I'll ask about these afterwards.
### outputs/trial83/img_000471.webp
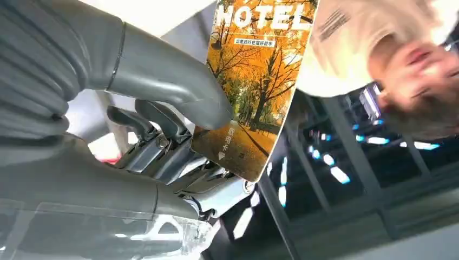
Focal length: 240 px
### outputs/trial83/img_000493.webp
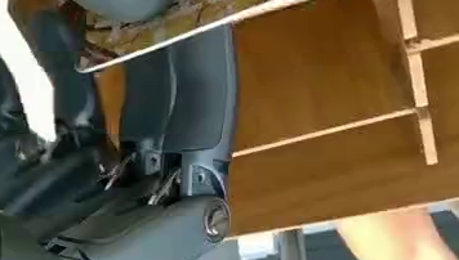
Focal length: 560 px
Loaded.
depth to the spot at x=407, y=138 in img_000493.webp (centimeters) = 21.2
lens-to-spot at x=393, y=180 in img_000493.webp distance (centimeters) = 20.6
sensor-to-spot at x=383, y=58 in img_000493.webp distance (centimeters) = 19.7
